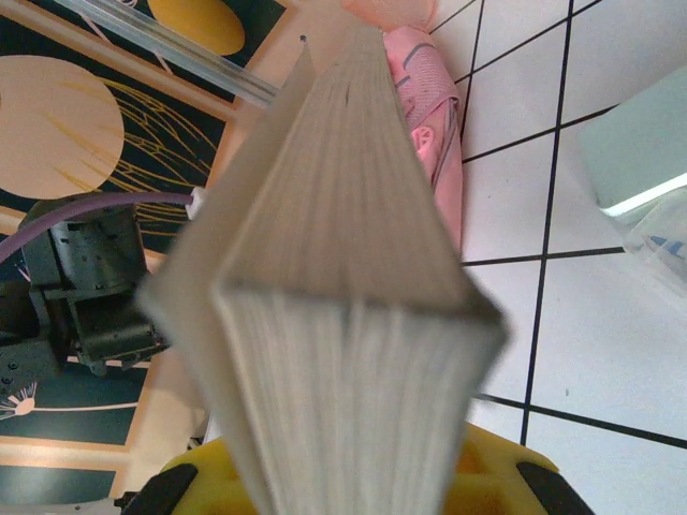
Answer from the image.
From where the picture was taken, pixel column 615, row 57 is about 0.287 m away.
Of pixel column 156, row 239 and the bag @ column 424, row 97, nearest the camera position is the bag @ column 424, row 97.
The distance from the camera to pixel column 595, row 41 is 0.306 m.
